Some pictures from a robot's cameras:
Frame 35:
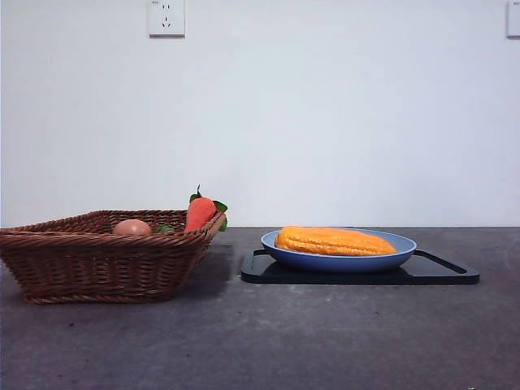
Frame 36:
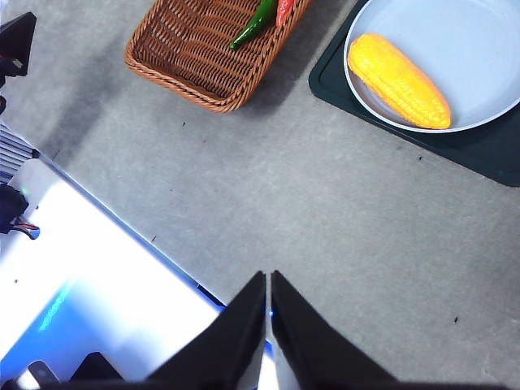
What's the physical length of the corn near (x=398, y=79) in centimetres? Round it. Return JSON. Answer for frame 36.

{"result_cm": 13}

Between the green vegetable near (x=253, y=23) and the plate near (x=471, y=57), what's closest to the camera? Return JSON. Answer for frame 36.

{"result": "plate"}

